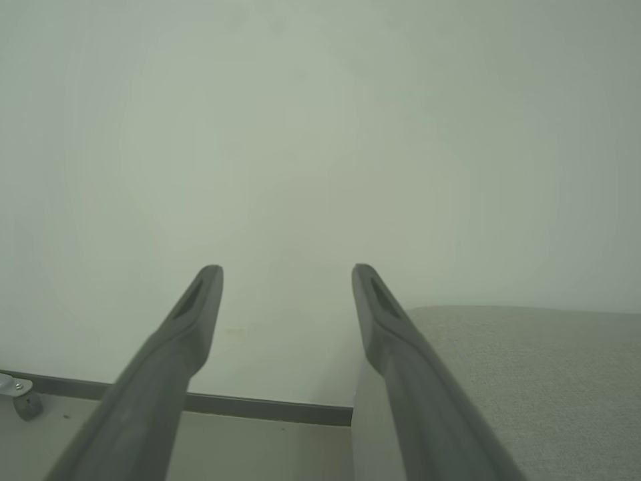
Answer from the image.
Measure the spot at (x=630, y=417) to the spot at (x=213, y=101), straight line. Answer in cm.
57 cm

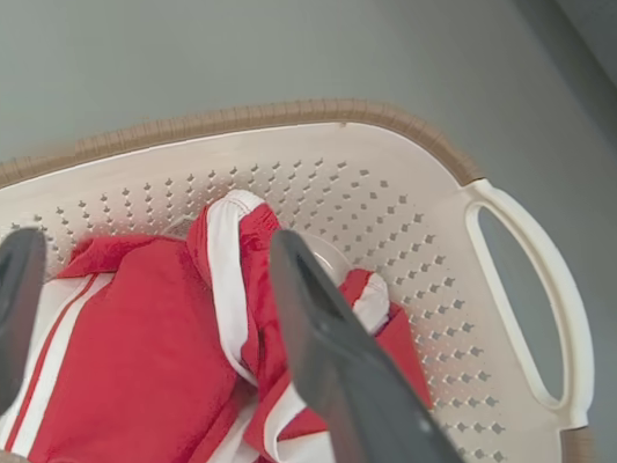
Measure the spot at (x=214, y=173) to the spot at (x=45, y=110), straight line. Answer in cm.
17 cm

